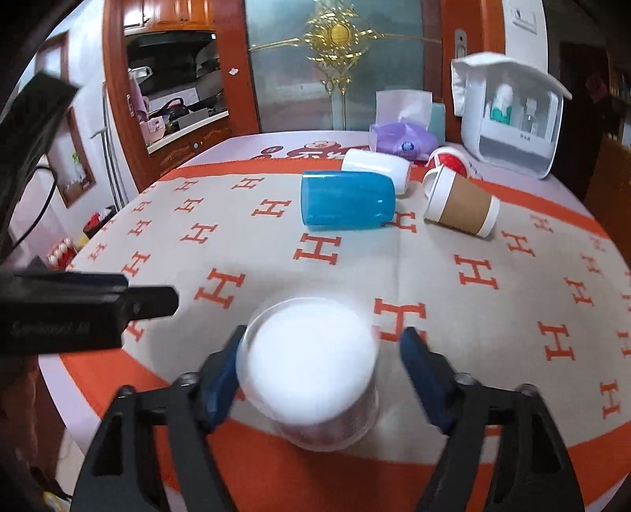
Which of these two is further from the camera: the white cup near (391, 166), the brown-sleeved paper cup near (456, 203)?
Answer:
The white cup.
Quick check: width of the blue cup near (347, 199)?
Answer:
2.7 in.
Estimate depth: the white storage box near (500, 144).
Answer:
16.7 in.
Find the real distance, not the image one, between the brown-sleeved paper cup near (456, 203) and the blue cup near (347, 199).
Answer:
5.0 in.
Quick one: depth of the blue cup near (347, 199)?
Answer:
10.2 in.
